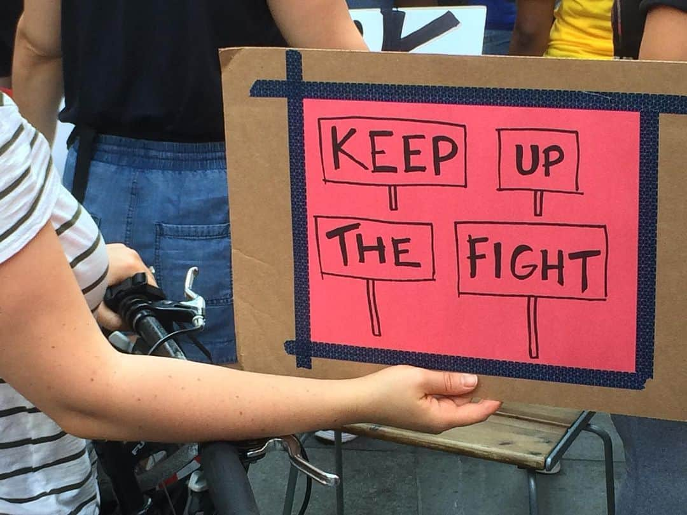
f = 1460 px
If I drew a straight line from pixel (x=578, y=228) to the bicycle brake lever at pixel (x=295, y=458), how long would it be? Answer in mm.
Close to 302 millimeters.
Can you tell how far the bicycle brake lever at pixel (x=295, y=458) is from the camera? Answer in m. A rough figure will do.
1.22 meters.
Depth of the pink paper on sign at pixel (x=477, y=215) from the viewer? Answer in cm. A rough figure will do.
121 centimeters or so.
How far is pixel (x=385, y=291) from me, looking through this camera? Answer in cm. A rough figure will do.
Its depth is about 126 centimeters.
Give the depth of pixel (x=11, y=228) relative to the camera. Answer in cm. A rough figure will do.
Around 112 centimeters.
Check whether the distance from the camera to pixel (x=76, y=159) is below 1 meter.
No
